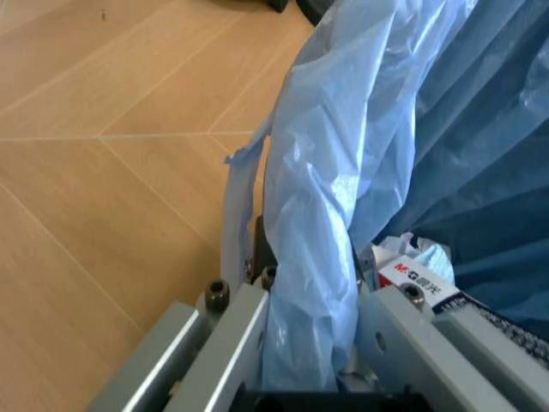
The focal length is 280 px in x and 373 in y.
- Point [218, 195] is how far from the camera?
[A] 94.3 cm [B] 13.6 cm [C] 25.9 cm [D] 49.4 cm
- [D] 49.4 cm
